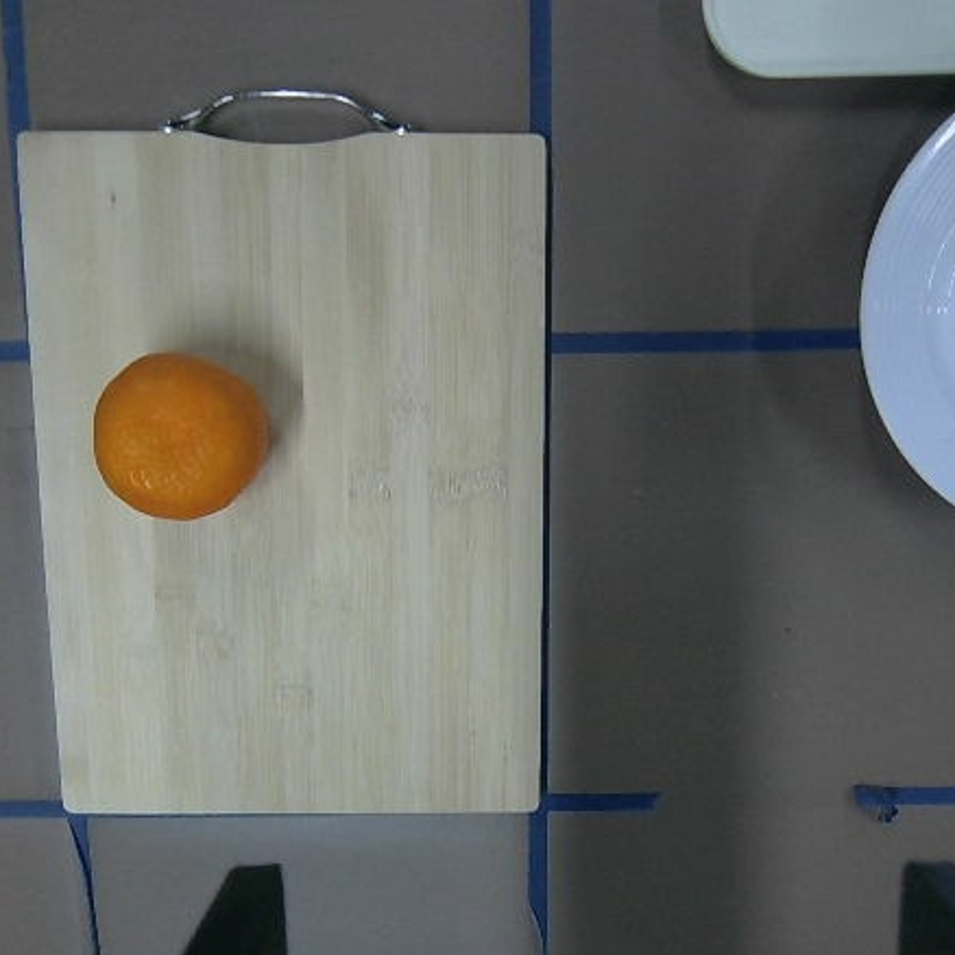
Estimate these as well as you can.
The depth of the orange is 16.4 inches.
For the orange, the width is 2.7 inches.
